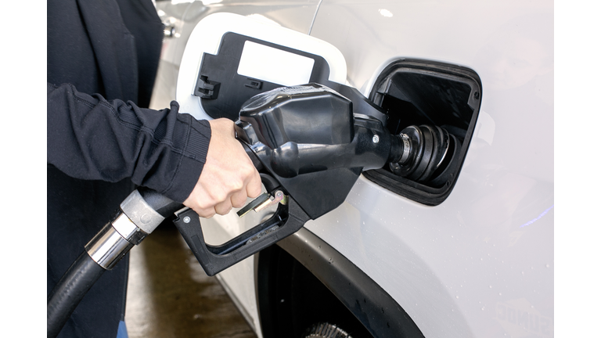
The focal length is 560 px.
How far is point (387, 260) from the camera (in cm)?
69.6
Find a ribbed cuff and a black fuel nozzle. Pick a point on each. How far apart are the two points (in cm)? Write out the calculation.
Ribbed cuff: pixel (190, 159), depth ≈ 62.8 cm
Black fuel nozzle: pixel (312, 161), depth ≈ 64.6 cm
Offset in the image plane ≈ 13.6 cm
Depth offset = 64.6 − 62.8 = 1.8 cm
Distance = √(offset in the image plane² + depth offset²) = √(13.6² + 1.8²) = 13.7 cm
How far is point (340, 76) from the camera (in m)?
0.77
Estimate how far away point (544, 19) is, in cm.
54.4
